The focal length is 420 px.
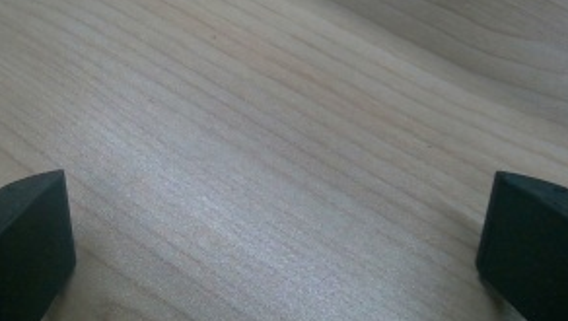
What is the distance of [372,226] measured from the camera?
0.108 meters

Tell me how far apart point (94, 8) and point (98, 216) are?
7.4cm

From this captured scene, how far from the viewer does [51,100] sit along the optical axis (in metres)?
0.117

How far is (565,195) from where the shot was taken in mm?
78

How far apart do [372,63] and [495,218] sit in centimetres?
6.3

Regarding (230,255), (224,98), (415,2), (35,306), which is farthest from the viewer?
(415,2)

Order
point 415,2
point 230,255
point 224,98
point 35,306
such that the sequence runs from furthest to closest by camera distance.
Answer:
point 415,2
point 224,98
point 230,255
point 35,306

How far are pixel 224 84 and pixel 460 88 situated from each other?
70 mm

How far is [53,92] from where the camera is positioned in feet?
0.387

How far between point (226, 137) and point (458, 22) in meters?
0.086

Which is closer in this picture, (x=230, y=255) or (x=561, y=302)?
(x=561, y=302)

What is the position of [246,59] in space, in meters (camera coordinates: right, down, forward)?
(-0.012, -0.031, 0.129)

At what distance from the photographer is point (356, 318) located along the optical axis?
9.8 cm

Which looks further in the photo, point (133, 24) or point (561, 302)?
point (133, 24)

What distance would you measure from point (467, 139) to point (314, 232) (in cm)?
5.2

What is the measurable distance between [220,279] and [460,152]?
0.073 m

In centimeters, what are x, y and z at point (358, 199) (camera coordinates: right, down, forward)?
(1.9, 1.0, 11.1)

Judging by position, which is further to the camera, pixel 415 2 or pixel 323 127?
pixel 415 2

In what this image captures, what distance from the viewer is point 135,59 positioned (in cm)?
12.6

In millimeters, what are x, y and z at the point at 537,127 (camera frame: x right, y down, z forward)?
(71, -9, 127)

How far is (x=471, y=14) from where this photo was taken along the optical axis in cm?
14.6

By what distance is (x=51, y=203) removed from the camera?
0.073 meters

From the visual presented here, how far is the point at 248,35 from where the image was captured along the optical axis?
0.438 ft
